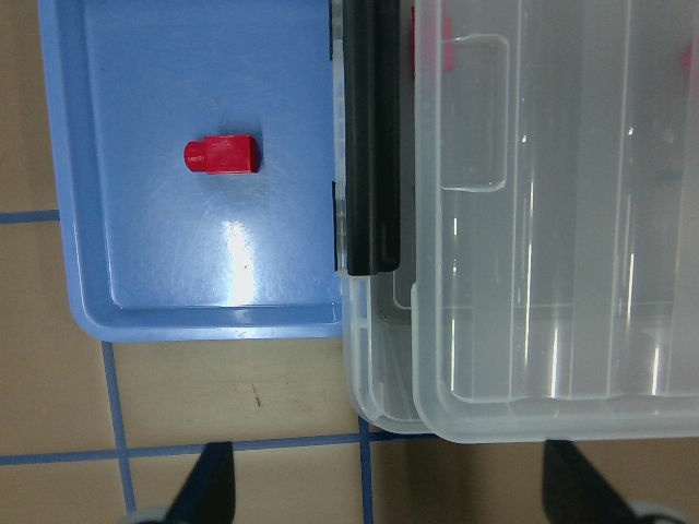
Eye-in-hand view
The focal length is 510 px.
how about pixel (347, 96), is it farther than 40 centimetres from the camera No.
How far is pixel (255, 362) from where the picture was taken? 48.2 centimetres, roughly.
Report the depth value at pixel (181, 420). Approximately 49.0 centimetres.
